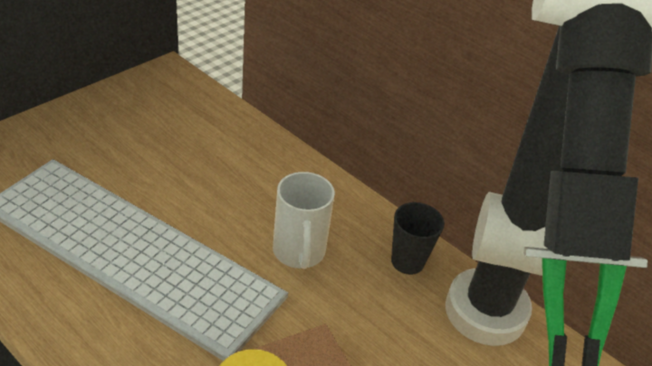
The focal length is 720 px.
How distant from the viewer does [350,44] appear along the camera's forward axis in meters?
1.32

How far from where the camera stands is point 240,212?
1080 millimetres

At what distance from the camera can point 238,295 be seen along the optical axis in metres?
0.95

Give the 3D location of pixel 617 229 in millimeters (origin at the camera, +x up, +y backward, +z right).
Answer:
(-32, -500, 204)

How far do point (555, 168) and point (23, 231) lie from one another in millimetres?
703

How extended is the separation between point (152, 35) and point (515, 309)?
0.81 meters

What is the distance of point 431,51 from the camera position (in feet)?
3.93

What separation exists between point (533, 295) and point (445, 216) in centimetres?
21.4

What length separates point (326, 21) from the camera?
134.1cm

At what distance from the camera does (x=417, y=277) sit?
102.1cm

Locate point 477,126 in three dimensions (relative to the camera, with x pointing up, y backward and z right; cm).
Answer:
(9.4, -119.9, 25.3)

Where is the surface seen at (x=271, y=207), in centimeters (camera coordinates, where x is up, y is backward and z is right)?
(-3.7, -109.5, -8.3)

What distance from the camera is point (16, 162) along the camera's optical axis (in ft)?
3.64

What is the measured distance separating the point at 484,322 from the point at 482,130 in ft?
1.25

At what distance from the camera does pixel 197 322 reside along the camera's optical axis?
905 mm

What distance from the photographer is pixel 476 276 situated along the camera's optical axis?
0.93m

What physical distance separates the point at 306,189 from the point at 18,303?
0.40 m

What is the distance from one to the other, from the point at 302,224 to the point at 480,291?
24.8cm
